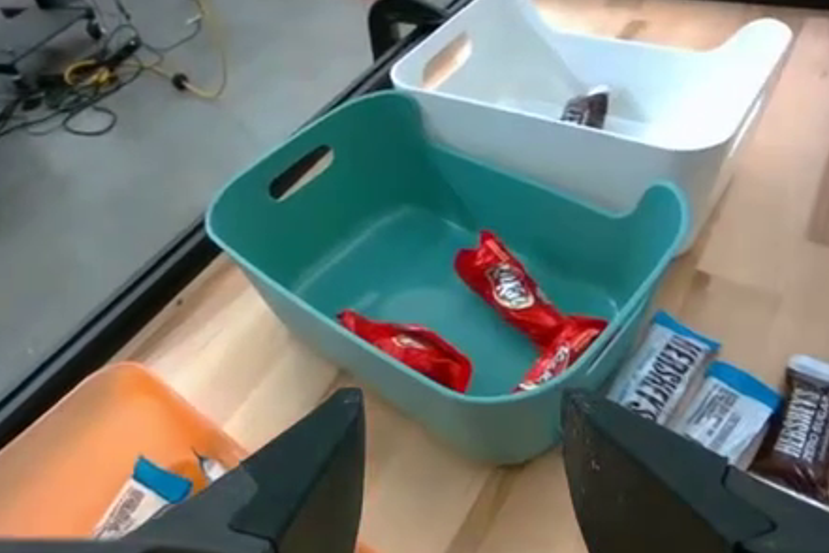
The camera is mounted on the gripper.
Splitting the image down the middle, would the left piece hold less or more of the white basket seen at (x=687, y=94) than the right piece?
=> less
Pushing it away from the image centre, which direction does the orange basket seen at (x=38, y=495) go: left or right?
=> left
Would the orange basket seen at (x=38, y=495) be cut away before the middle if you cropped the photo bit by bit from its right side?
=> no
